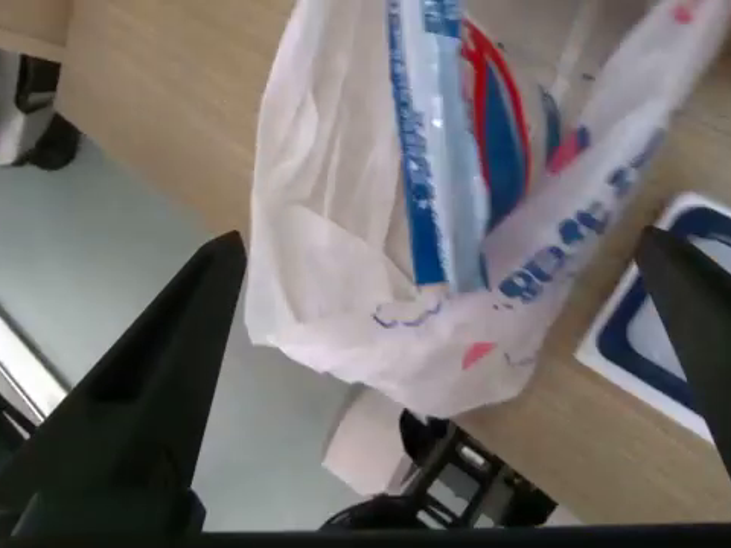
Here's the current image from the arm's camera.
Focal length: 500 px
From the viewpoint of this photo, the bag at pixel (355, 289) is 32.5 cm away.
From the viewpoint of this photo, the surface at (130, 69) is 48.9 cm away.
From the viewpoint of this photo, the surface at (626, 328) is 23.2 cm away.
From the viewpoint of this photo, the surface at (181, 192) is 46.6 cm away.
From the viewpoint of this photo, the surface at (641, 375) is 23.0 cm away.
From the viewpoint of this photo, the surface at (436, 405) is 27.4 cm away.
